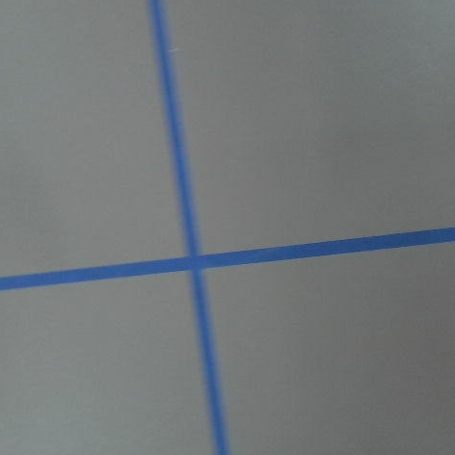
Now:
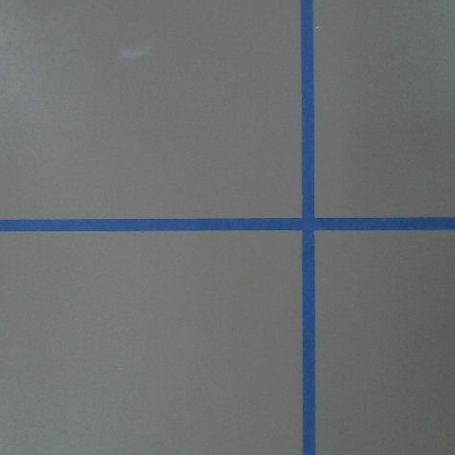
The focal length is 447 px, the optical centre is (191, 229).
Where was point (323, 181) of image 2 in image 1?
[204, 215]
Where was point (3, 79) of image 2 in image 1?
out of view
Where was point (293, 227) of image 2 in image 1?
[178, 268]
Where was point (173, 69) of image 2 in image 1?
[30, 112]
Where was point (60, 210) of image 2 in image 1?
out of view
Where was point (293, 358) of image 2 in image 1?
[194, 406]
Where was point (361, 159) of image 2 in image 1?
[240, 186]
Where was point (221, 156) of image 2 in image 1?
[93, 200]
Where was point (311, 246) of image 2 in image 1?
[200, 285]
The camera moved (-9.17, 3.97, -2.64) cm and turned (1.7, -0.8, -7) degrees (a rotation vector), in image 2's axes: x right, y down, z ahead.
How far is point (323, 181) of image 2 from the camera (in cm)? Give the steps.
Same point in image 1: (204, 215)
Lens distortion: small
Without the rotation = (204, 215) rotated by (-1.7, 0.8, 7) degrees = (211, 230)
Disparity in x = 211 − 323 = -112 px
Pixels from centre = 211 − 191 = 20 px
Depth = (focal length × move right − pixels from centre × move ahead) ÷ disparity = (447 × (-9.17) − 20 × (-2.64)) ÷ (-112) = (-4098.99 − (-52.8)) ÷ (-112) = -4046.19 ÷ (-112) = 36.1 cm
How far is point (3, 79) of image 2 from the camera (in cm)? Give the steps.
Same point in image 1: out of view, so can't triangulate
Estimated depth ≈ 38.3 cm
